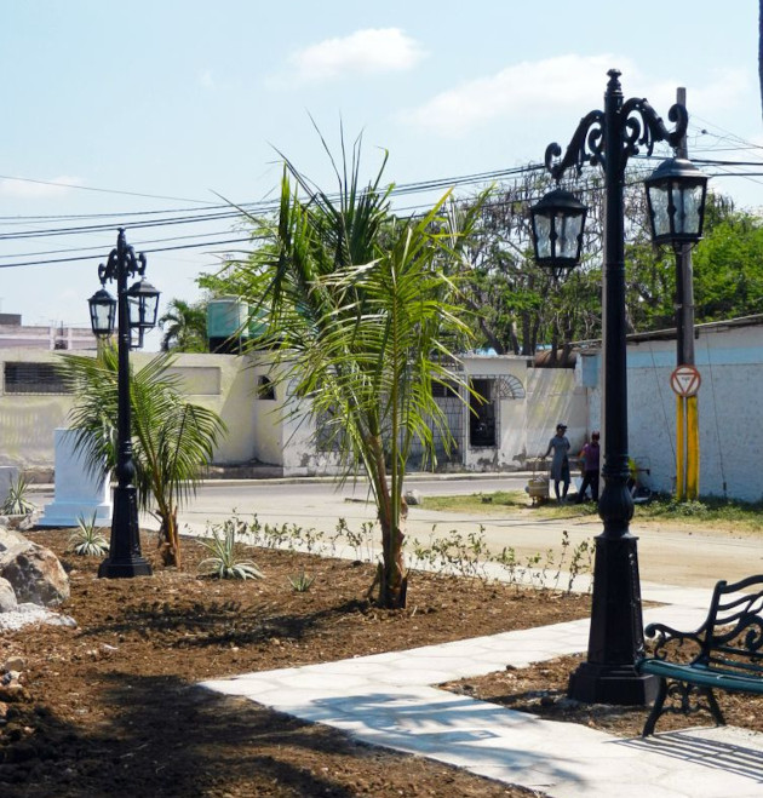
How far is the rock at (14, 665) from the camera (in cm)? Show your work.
Opposite edges: (0, 668), (24, 668)
True span ≈ 15.7 cm
Apparent span = 24 − 0 = 24 px
Focal length ≈ 1220 px
Depth = focal length × true span ÷ apparent span = 1220 × 15.7 ÷ 24 = 798.1 cm
